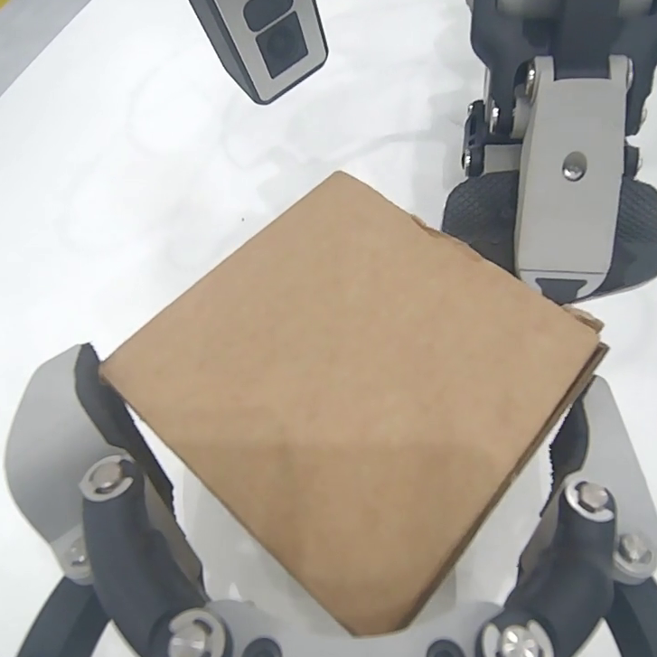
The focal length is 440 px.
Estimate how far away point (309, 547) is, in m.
0.084
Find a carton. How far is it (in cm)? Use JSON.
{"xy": [358, 413], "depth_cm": 8.9}
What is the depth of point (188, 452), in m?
0.086
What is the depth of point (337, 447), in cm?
8.6
